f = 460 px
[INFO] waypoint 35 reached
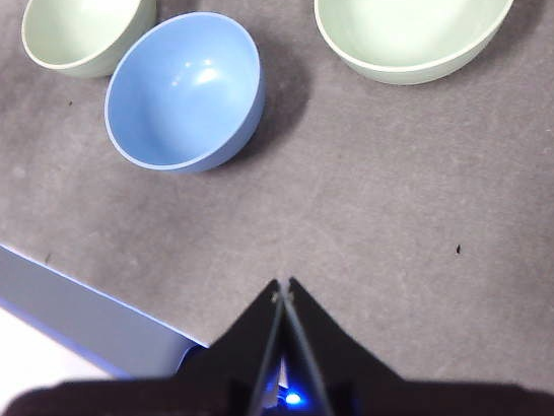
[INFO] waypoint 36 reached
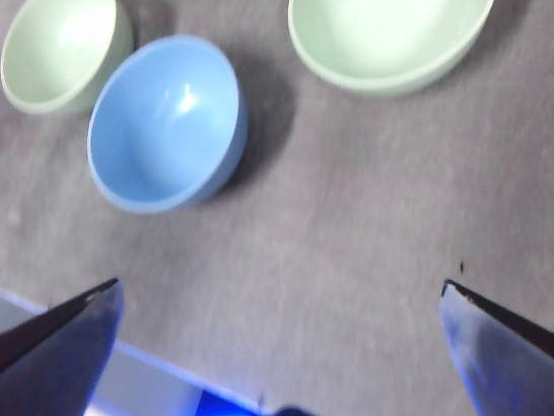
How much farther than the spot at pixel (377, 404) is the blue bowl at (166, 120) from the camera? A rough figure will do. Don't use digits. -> twelve centimetres
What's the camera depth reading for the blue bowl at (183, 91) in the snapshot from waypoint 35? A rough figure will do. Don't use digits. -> forty-two centimetres
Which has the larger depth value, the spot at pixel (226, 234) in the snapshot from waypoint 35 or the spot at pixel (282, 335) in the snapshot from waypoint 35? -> the spot at pixel (226, 234) in the snapshot from waypoint 35
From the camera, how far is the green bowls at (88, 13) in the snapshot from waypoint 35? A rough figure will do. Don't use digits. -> forty-eight centimetres
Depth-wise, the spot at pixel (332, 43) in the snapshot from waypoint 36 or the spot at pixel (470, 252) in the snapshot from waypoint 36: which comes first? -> the spot at pixel (470, 252) in the snapshot from waypoint 36
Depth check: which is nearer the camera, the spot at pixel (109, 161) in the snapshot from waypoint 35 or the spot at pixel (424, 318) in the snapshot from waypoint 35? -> the spot at pixel (424, 318) in the snapshot from waypoint 35
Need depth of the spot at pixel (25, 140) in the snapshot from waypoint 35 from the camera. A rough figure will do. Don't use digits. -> forty-eight centimetres
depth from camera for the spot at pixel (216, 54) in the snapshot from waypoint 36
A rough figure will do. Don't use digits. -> thirty-five centimetres
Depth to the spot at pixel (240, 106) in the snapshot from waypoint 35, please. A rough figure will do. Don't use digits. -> forty centimetres
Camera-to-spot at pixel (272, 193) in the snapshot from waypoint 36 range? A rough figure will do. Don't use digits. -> thirty-six centimetres
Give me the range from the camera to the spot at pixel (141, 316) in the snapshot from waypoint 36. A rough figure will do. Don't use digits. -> thirty-eight centimetres
